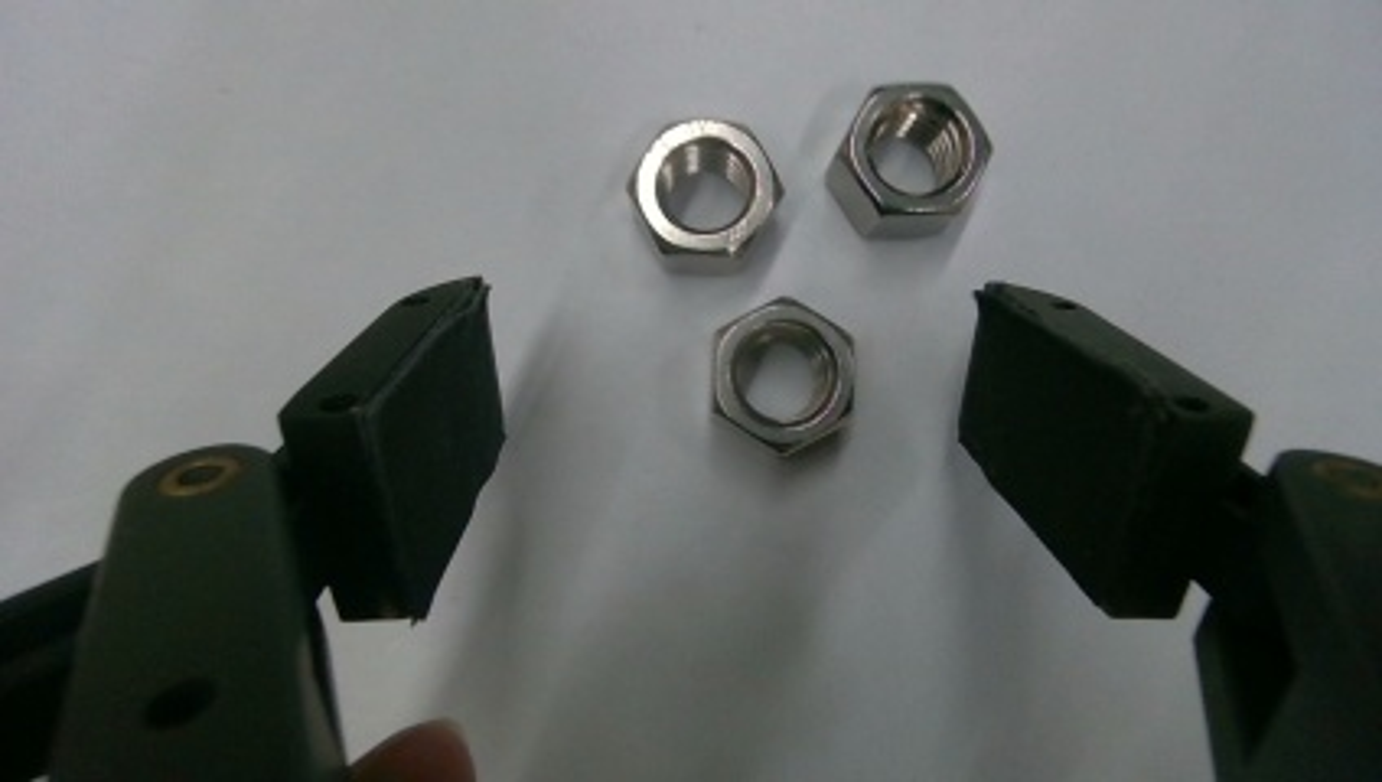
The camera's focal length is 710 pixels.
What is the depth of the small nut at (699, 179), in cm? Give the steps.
Physical span ≈ 2.1 cm
Endpoints: (672, 129), (741, 255)
Span in the image = √((741 - 672)² + (255 - 129)²) = 144 px
Depth = focal length × physical span / span in the image = 710 × 2.1 / 144 = 10.4 cm
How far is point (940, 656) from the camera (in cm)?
11.0
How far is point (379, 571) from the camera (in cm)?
7.3
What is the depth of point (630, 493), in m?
0.112
